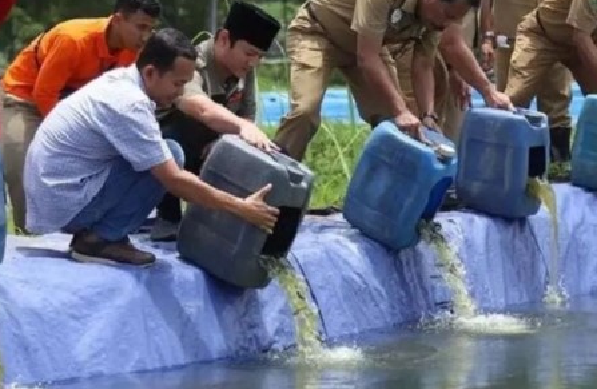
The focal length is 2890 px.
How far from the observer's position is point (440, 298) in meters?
12.6

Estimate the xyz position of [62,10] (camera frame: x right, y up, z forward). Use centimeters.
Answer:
(-346, 270, 4233)

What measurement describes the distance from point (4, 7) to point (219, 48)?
53.3 inches

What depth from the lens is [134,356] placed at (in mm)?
10300

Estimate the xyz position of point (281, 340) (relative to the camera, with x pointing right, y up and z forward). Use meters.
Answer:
(-0.07, -0.56, 11.14)

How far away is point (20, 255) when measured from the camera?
1027 centimetres

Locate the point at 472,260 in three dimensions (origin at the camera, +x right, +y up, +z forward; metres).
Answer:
(0.78, -0.30, 13.08)

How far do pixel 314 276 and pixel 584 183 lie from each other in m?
3.58

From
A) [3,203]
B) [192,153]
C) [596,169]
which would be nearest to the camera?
[3,203]

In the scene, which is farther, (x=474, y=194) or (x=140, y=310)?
(x=474, y=194)

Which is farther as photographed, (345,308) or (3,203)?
(345,308)

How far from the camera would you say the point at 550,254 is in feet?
46.1

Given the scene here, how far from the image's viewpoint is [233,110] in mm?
11933

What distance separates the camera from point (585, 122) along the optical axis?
48.5 feet

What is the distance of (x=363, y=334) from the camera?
11856mm

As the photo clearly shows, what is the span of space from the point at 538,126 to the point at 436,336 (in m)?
1.96

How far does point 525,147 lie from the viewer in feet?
43.9

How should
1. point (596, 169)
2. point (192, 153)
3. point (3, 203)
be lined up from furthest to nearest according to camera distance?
1. point (596, 169)
2. point (192, 153)
3. point (3, 203)

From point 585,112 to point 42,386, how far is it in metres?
5.68

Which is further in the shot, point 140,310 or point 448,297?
point 448,297

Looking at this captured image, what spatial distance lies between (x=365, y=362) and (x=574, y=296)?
3503mm

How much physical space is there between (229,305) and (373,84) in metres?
2.03

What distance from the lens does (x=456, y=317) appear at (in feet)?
41.3
